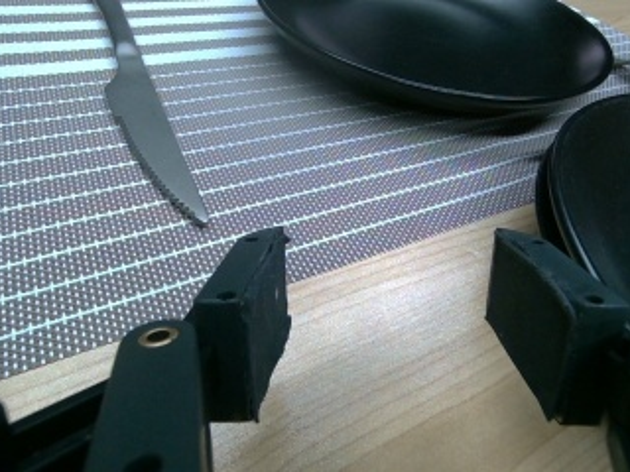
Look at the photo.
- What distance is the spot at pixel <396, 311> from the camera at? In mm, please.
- 136 mm
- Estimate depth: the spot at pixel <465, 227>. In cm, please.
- 16.5 cm
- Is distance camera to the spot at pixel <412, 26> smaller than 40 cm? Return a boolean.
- true
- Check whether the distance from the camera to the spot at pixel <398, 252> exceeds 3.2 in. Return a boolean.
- true
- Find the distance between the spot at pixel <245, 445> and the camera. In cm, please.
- 10.7 cm
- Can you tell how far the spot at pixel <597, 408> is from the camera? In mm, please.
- 68 mm
